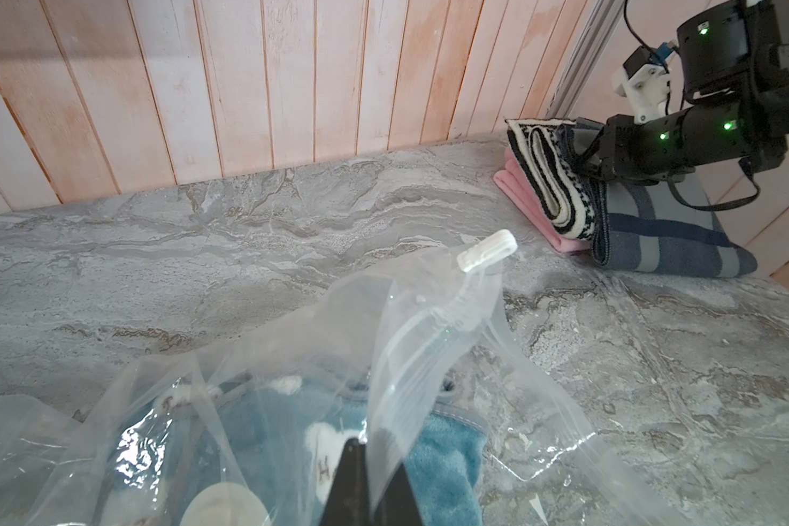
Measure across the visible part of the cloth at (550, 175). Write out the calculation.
Physical size ≈ 16.7 cm
Edges: (539, 120), (564, 237)
Apparent size = √((564 - 539)² + (237 - 120)²) = 120 px
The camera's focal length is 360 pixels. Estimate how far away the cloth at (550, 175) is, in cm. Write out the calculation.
Distance from the camera = focal length · physical size / apparent size = 360 · 16.7 / 120 = 50.1 cm
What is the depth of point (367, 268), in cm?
40.8
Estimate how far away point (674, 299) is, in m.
0.466
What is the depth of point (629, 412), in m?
0.354
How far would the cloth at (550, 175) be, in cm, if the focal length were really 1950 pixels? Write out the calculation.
Distance from the camera = focal length · physical size / apparent size = 1950 · 16.7 / 120 = 271.4 cm
